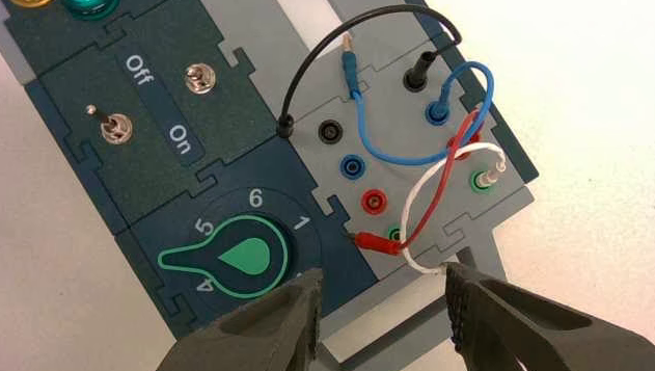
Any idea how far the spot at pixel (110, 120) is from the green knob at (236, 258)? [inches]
4.3 in

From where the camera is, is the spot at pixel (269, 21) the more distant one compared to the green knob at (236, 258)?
Yep

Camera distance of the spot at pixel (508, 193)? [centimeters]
24.2 cm

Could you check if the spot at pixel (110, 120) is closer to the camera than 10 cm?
Nope

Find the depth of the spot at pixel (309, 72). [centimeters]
25.5 cm

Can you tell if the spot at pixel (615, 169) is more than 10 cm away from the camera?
Yep

